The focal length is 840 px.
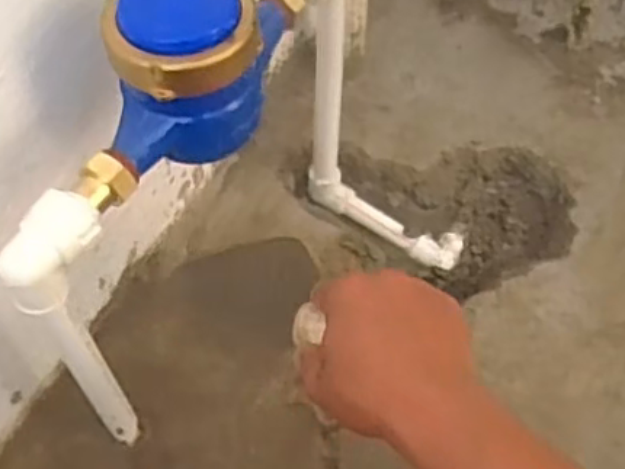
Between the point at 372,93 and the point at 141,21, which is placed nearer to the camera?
the point at 141,21

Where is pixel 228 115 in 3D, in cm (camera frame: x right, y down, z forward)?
(-4.7, -6.7, 46.7)

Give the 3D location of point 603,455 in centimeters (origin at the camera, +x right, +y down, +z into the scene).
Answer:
(21.4, 16.2, 61.4)

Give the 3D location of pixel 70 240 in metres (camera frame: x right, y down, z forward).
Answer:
(-0.120, 0.003, 0.420)

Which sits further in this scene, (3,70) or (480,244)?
(480,244)

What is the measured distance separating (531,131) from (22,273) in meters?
0.513

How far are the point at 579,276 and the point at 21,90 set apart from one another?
45.5 cm

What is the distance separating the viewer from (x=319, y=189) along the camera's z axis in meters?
0.755

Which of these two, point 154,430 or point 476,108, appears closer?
point 154,430

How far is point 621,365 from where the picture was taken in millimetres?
641

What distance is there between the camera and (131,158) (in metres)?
0.444

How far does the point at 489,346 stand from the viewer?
0.650m

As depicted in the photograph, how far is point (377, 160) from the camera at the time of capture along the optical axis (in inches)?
30.04

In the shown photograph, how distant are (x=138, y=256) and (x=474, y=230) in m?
0.294

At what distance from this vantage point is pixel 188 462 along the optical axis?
1.971 feet

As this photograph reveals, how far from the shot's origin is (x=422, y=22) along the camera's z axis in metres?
0.844

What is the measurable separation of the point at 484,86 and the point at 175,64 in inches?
18.02

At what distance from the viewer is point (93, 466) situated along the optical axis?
1.974 ft

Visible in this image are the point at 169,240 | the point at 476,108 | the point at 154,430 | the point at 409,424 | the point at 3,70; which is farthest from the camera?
the point at 476,108

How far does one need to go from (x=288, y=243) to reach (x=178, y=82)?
207 millimetres

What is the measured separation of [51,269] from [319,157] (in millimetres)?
348

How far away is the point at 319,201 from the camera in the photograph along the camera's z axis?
76.3 cm

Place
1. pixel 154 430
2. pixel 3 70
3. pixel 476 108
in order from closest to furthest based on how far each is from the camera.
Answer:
1. pixel 3 70
2. pixel 154 430
3. pixel 476 108
